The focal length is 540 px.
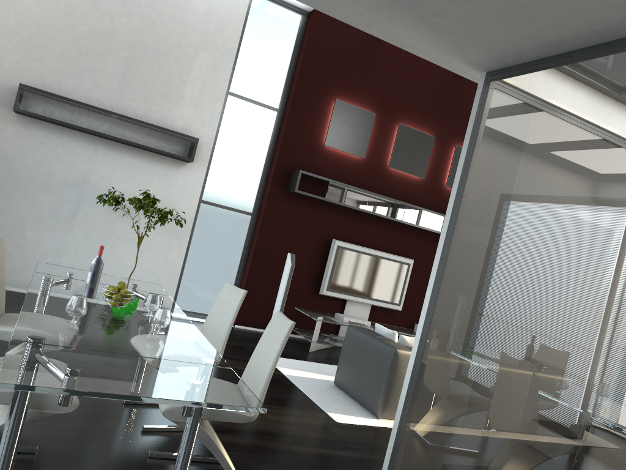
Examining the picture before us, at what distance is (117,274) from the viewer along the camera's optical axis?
6.71 metres

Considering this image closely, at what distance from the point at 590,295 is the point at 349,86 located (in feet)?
19.4

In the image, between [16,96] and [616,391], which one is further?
[16,96]

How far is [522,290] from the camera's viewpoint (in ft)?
9.06

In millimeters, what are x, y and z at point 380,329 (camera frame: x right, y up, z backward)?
(684, -957, -5492)

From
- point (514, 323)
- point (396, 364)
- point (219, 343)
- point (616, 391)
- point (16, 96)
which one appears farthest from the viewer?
point (16, 96)

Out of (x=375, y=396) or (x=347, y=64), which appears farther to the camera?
(x=347, y=64)

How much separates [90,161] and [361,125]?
12.1ft

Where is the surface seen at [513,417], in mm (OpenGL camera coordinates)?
(973, -884, -2635)

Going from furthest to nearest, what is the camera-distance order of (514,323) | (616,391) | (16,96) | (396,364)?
(16,96) > (396,364) > (514,323) > (616,391)

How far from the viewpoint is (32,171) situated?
6.23 meters

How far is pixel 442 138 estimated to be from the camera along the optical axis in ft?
28.0

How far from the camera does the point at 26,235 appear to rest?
6.26 metres

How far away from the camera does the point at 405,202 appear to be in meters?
8.35

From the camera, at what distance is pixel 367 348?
5.17 metres

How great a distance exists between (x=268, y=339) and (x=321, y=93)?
5258 mm

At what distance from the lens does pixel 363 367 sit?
515 cm

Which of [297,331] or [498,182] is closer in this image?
[498,182]

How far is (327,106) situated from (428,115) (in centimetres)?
173

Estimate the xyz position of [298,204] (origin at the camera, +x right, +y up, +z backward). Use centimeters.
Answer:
(-20, 43, -762)

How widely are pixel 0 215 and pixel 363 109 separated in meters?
4.86

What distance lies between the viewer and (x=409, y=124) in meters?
8.25

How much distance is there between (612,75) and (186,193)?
5.35m
